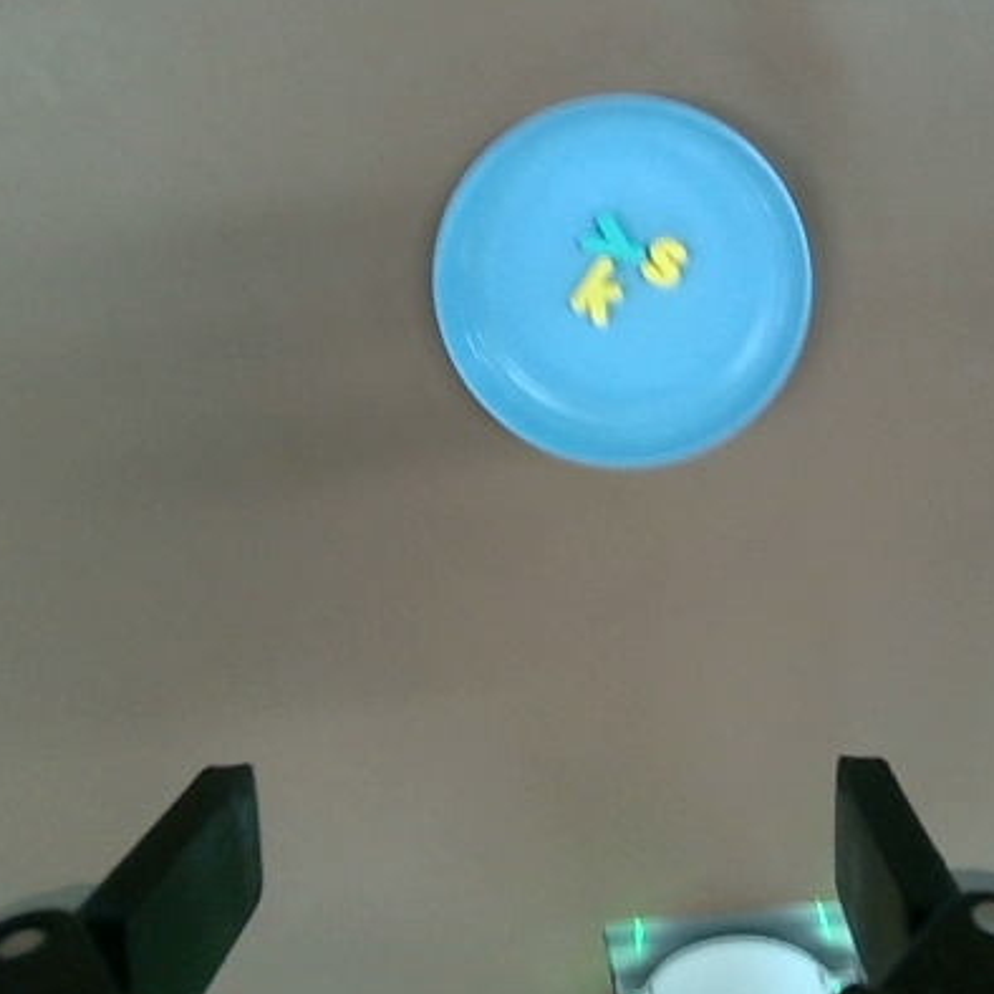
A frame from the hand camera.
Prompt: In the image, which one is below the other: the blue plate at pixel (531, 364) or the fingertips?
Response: the fingertips

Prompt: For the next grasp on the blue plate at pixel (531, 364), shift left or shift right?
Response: left

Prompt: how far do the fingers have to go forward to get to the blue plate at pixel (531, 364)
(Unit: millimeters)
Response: about 386 mm

